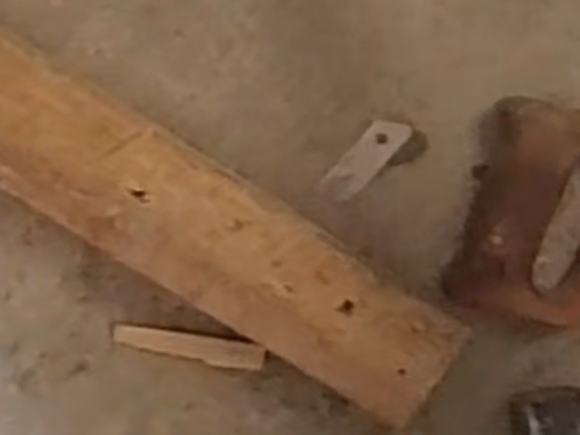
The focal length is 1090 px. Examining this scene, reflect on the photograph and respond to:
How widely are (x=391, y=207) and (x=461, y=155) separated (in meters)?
0.044

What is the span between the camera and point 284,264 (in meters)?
0.504

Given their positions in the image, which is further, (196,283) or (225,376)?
(225,376)

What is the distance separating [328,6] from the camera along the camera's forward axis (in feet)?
1.723

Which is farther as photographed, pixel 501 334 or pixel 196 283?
pixel 501 334

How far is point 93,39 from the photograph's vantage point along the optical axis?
1.670 ft

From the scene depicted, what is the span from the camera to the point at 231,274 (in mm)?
501

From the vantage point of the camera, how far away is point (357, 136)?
1.768ft

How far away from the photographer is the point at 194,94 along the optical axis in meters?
0.522

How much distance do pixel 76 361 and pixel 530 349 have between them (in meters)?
0.231

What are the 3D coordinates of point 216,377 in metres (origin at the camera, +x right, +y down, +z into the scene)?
(-0.037, 0.079, 0.551)

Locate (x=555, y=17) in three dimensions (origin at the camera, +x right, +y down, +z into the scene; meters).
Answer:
(0.132, -0.100, 0.546)

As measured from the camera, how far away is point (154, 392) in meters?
0.547

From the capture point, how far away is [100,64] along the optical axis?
51.2 cm

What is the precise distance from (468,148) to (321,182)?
2.99 inches

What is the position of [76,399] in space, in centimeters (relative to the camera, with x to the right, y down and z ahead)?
(-10.5, 8.9, 54.0)

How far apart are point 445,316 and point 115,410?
0.167 meters

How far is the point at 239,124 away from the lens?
528 millimetres

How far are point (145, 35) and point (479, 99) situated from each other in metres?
0.169

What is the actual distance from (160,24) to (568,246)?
9.20 inches
